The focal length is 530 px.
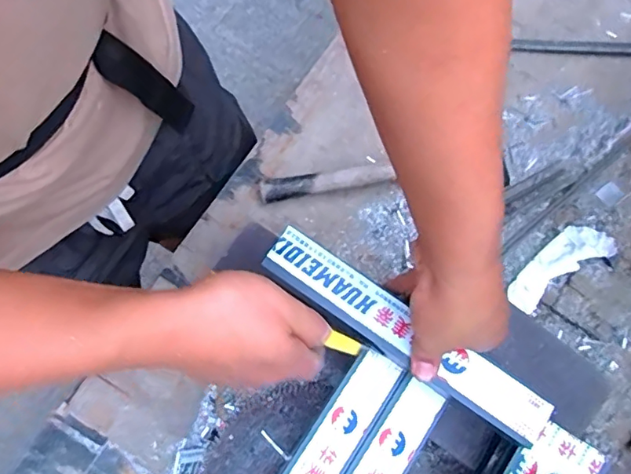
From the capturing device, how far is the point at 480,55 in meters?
0.27

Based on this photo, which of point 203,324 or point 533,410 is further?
point 533,410

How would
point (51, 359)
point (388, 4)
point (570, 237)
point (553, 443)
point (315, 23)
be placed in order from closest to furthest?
point (388, 4), point (51, 359), point (553, 443), point (570, 237), point (315, 23)

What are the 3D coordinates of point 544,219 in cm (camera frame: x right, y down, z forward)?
(29.6, -2.3, 68.7)

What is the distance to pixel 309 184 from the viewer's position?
65.4 cm

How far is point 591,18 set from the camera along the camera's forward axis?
75.1 cm

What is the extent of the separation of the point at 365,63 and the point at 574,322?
50.5 cm

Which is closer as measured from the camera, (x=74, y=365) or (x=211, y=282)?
(x=74, y=365)

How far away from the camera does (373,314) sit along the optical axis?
45.1 cm

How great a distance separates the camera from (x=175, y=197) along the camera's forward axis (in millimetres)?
703

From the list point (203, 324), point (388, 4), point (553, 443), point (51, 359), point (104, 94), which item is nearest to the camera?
point (388, 4)

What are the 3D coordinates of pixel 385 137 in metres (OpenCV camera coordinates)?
(0.044, -0.061, 0.328)

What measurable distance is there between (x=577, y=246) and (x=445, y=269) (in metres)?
0.41

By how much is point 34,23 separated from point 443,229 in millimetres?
248

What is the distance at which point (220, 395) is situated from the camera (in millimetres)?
623

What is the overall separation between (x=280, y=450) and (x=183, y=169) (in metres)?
0.35

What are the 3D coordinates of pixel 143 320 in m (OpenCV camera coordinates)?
(-0.105, 0.051, 0.324)

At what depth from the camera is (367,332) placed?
1.472ft

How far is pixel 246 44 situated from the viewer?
1518mm

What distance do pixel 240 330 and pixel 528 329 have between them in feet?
1.19

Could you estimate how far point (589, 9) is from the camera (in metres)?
0.76

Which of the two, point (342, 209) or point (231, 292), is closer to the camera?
point (231, 292)

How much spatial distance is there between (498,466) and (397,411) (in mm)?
115
